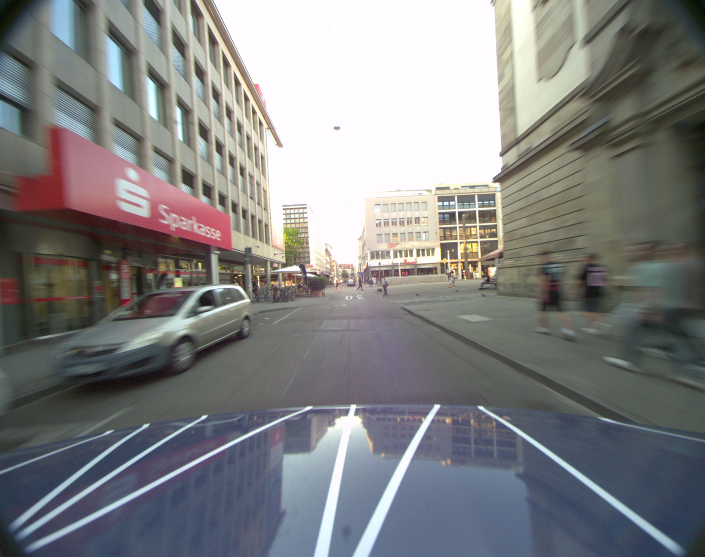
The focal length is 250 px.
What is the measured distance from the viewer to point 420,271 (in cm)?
5841

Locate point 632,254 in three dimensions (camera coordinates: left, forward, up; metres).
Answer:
(-6.25, 5.56, 0.59)

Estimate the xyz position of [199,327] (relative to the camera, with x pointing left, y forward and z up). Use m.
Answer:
(3.19, 5.11, -0.94)

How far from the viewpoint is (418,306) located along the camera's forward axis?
13.6 metres

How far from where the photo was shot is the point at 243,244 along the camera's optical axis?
61.1 feet

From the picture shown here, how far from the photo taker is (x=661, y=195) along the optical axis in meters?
5.15

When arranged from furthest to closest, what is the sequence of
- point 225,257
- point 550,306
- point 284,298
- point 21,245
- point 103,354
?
1. point 225,257
2. point 284,298
3. point 21,245
4. point 550,306
5. point 103,354

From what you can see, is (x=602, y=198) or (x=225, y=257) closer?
(x=602, y=198)

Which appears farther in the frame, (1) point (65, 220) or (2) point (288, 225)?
(2) point (288, 225)

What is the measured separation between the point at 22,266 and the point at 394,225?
168 feet

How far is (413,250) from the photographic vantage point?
5312cm

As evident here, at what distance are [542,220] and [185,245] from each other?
15558 millimetres

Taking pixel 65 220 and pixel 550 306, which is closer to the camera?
pixel 550 306

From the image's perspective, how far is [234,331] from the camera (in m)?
6.49

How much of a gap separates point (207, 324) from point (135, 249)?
9.14 metres

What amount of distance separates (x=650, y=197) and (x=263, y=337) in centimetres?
1016

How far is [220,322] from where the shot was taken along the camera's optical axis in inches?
232

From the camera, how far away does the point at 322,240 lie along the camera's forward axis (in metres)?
74.3

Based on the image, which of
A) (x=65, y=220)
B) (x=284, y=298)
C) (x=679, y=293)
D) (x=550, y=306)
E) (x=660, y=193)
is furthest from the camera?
(x=284, y=298)

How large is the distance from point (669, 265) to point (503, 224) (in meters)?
11.7

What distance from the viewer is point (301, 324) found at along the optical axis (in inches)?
380

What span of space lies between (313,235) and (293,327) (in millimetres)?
48220

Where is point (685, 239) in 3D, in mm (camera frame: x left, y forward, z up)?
(-6697, 5009, 847)
